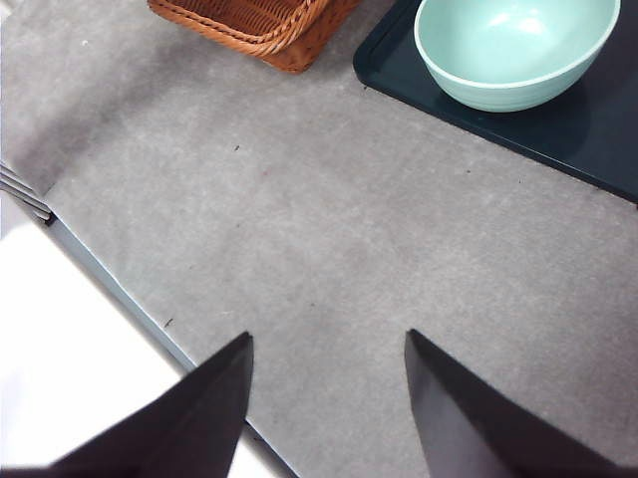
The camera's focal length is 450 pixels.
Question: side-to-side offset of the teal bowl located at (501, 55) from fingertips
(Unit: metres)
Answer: For the teal bowl located at (501, 55): 0.131 metres right.

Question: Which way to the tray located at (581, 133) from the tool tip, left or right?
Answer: Right, as far as I can tell.

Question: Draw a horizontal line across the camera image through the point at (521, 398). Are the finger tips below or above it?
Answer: In the camera image, the finger tips are above the point at (521, 398).

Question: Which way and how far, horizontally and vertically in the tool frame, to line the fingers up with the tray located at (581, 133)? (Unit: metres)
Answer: Aligning the claw with the tray located at (581, 133) in the gripper's own frame takes 0.167 metres right and 0.028 metres up.

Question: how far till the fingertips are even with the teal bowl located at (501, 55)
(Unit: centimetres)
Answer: Roughly 26.3 centimetres ahead of the tips.

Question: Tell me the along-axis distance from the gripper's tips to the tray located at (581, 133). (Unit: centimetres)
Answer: Still 19.8 centimetres.

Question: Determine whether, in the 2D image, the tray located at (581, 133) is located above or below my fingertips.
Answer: The tray located at (581, 133) appears above the fingertips in the 2D image.

